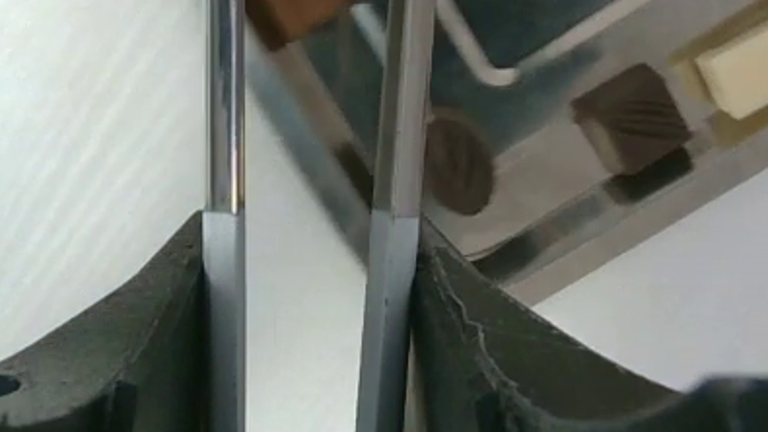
Does the width of the chocolate at x=628, y=117 fall short of 0.046 metres?
[A] Yes [B] No

[A]

Would the chocolate at x=628, y=117 need to be nudged right or left to be horizontally centred in the image?
[A] right [B] left

[B]

